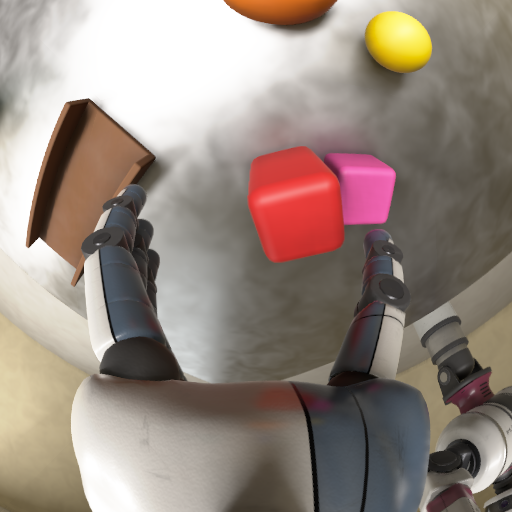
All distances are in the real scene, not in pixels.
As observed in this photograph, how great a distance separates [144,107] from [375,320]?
0.732ft

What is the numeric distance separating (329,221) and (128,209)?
106 millimetres

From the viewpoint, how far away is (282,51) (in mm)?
129

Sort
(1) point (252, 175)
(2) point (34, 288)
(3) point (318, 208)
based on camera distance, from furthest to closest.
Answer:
(2) point (34, 288) > (1) point (252, 175) > (3) point (318, 208)

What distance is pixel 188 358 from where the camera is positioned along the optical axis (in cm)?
42.7

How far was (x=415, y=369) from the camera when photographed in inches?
104.49

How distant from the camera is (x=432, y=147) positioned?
0.550 feet

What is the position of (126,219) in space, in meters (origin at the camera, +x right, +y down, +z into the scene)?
(-0.055, -0.015, 0.086)

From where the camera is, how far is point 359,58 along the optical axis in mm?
126

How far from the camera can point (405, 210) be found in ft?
0.709

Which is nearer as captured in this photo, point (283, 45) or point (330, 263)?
point (283, 45)

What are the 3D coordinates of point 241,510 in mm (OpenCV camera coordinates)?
(-2, 31, 15)

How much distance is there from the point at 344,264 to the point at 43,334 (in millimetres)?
4194

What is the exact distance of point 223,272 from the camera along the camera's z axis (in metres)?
0.274

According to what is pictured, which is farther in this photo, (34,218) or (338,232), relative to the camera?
(34,218)

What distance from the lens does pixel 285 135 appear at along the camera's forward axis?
176 millimetres

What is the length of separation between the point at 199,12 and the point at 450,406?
3998mm

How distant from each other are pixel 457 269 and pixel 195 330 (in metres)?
0.448

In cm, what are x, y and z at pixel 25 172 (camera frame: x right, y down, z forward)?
(-29.6, -10.7, 17.4)

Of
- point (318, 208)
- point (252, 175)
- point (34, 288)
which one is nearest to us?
point (318, 208)

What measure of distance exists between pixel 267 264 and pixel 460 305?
2.730m

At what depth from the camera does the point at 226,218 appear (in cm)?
22.8

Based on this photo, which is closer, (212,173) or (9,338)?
(212,173)
